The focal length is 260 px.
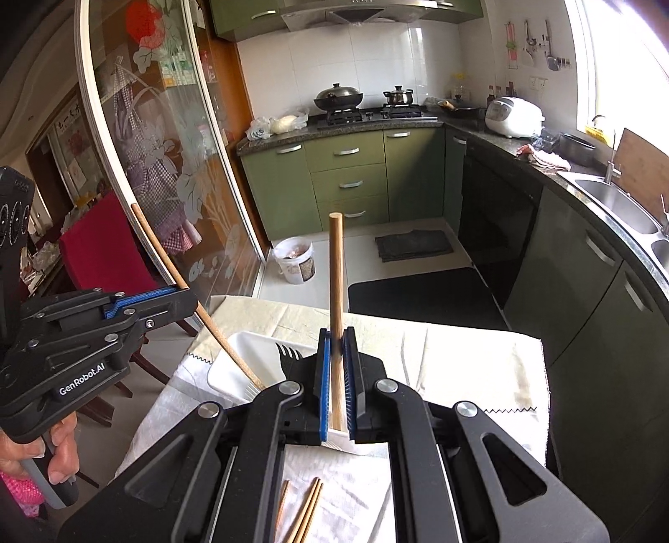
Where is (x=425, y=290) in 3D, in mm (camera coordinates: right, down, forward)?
(510, 78, 1349)

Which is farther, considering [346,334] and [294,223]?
[294,223]

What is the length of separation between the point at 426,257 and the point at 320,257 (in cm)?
70.3

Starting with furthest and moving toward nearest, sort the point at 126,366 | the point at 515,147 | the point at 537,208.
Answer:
the point at 515,147 → the point at 537,208 → the point at 126,366

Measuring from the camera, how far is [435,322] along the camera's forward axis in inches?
46.28

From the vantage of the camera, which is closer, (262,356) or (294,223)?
(262,356)

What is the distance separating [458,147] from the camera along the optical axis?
116.3 centimetres

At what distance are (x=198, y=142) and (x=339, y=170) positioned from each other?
84.5 centimetres

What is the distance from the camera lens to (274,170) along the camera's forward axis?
4.804ft

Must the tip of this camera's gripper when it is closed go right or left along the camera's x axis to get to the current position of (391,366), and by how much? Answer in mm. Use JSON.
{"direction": "right", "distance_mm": 83}

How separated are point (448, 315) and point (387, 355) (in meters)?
0.970

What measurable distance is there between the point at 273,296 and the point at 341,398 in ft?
4.777

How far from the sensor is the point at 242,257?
55.98 inches

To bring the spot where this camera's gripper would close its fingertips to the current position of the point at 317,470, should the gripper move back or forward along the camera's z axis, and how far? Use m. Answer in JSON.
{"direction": "forward", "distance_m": 0.121}

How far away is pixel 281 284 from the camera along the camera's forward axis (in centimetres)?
160.5

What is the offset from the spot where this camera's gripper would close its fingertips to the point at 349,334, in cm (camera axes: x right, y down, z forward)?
(0.7, -0.9, -1.1)

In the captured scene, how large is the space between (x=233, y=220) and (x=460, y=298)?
51.52 inches

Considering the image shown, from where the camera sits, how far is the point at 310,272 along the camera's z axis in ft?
5.191

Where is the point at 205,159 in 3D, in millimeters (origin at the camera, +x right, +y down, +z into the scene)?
(-616, -566, 1056)

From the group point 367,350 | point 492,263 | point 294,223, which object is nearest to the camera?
point 367,350

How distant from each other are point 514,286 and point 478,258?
381mm

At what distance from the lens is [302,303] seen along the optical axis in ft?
4.796

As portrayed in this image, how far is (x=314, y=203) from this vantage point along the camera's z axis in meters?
1.653

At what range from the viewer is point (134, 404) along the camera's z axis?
1035mm

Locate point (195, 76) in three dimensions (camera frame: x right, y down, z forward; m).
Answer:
(-0.694, -1.008, 0.866)

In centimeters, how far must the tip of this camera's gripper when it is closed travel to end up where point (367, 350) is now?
25.8

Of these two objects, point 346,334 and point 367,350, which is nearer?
point 346,334
